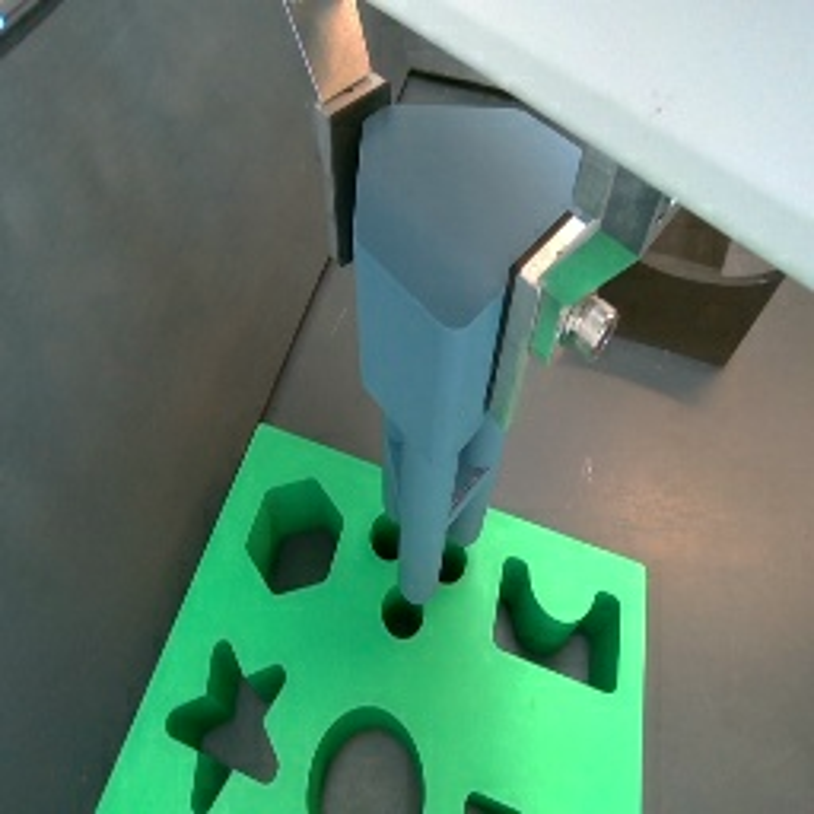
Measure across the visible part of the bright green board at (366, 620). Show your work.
Physical size ≈ 23.9 cm
Edge pixels: (179, 620), (643, 620)
Size in the image = 643 - 179 = 464 px
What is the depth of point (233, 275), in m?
0.357
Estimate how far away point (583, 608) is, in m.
0.258
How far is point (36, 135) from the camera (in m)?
0.277
